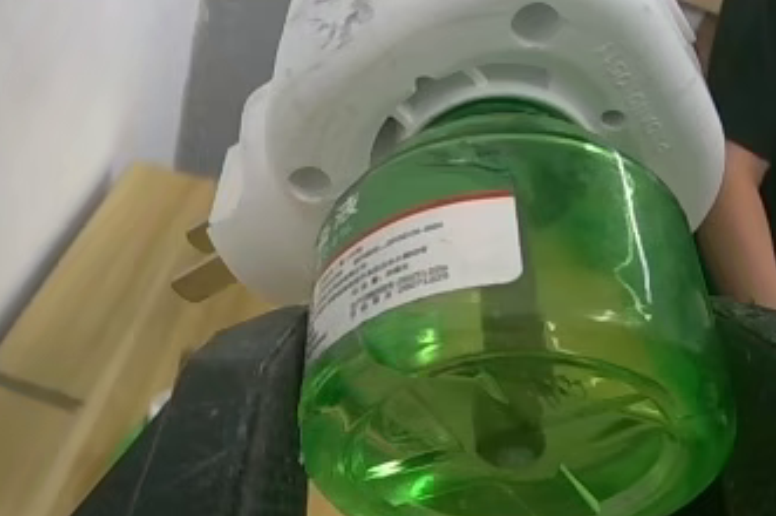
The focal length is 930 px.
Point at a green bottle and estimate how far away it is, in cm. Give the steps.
Location: (514, 376)
Opposite edges: (310, 326), (711, 326)
Span in the image = 711 − 310 = 401 px
Physical span ≈ 3.7 cm
Depth = focal length × physical span ÷ span in the image = 930 × 3.7 ÷ 401 = 8.6 cm
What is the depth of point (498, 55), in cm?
10.1
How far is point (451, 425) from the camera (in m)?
0.085
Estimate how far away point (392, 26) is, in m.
0.100
